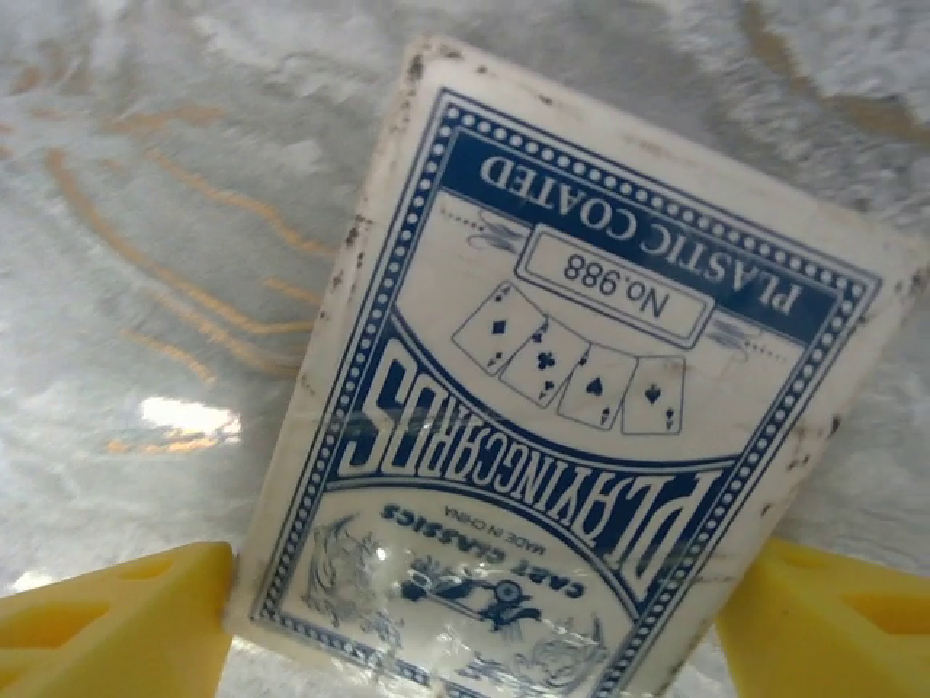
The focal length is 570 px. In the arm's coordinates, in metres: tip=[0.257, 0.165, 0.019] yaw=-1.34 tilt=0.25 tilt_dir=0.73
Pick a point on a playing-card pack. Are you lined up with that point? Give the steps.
Playing-card pack: pixel (581, 394)
Going straight down, the gripper lands at: (473, 564)
Gap right in the picture ≈ 0.015 m
Gap up in the picture ≈ 0.033 m
Picture right, in the arm's axes = (cos(yaw), sin(yaw)) = (cos(-1.34), sin(-1.34)) = (0.229, -0.973)
Picture up, in the arm's axes = (-sin(yaw), cos(yaw)) = (0.973, 0.229)
Move = gap right × picture right + gap up × picture up = 0.015 × (0.229, -0.973) + 0.033 × (0.973, 0.229) = (0.036, -0.007) m
Goal = tip + move = (0.257, 0.165) + (0.036, -0.007) = (0.293, 0.158) m
Length of the move = √(0.036² + (-0.007)²) = 0.037 m
Lined up (within 0.02 m)? 0.037 ≥ 0.02, so no
